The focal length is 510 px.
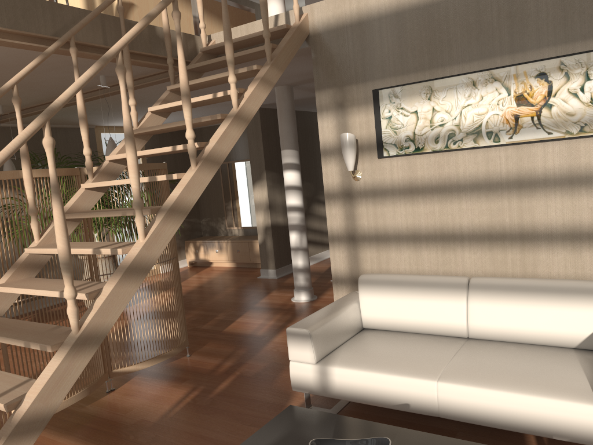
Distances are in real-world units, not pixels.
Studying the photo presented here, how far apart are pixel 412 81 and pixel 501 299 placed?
1.57m

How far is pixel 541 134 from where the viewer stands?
312cm

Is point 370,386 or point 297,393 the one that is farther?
point 297,393

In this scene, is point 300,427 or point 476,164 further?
point 476,164

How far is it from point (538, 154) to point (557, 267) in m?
0.71

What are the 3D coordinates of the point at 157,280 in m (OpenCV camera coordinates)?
(-2.14, 0.89, 7.89)

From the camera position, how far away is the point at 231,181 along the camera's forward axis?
28.8 feet

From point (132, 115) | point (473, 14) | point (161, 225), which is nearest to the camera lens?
point (161, 225)

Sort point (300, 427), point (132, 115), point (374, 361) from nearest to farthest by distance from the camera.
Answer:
point (300, 427) < point (374, 361) < point (132, 115)

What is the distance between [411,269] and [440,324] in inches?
25.8

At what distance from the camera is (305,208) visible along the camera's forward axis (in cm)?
792

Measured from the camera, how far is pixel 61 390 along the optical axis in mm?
2136

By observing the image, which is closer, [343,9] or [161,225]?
[161,225]

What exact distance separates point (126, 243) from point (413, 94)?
2.12 metres

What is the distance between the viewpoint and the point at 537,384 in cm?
238

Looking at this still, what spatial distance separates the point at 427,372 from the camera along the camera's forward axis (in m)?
2.64

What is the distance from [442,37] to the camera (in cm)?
337

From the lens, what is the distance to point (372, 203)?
3806 mm

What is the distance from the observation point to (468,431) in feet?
9.04

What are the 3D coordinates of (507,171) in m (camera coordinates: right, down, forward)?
(1.34, -0.33, 3.27)

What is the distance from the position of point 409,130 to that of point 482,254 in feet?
3.20

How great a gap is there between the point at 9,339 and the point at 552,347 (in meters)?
2.74

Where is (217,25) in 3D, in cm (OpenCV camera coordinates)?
(-95, -235, 615)
